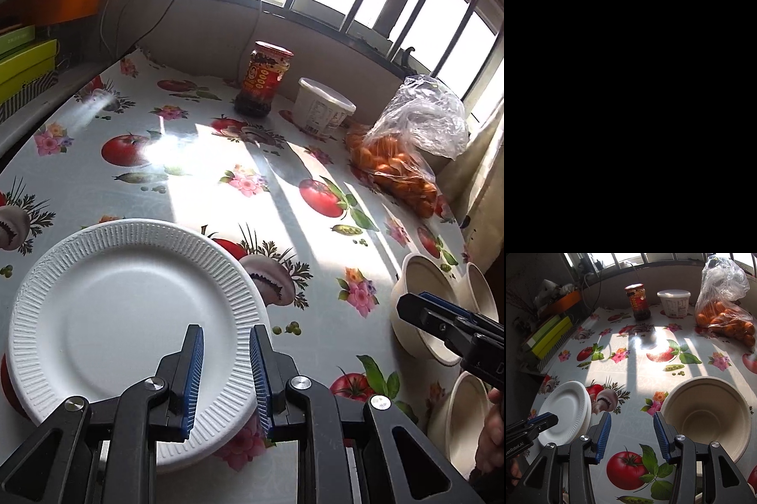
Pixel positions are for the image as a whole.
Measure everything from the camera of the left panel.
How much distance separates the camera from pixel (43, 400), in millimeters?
I'd say 94 millimeters.
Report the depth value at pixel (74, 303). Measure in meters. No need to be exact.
I'd estimate 0.15 meters.
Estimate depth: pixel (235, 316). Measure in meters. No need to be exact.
About 0.17 meters.
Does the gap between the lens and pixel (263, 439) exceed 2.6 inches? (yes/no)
yes
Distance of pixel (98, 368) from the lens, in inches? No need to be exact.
5 inches, roughly.
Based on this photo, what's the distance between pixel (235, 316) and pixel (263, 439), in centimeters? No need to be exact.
roughly 9 centimeters
